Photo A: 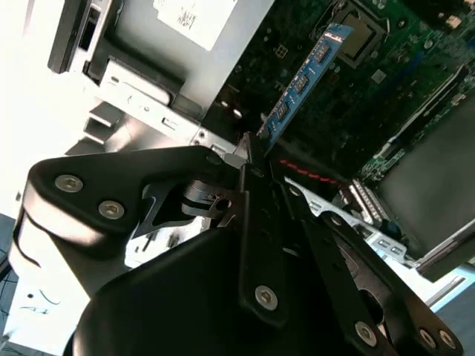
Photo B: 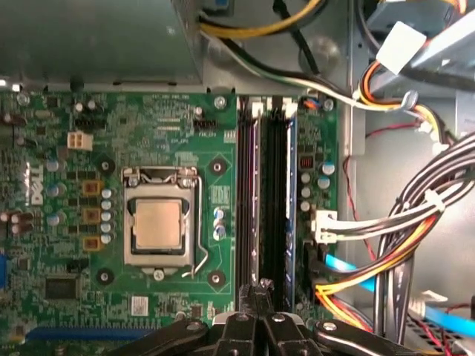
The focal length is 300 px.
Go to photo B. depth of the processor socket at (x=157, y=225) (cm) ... 19.2
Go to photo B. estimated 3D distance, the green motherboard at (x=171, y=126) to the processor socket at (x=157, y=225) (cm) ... 6.6
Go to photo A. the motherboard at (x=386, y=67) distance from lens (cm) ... 32.6
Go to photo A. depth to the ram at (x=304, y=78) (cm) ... 15.1
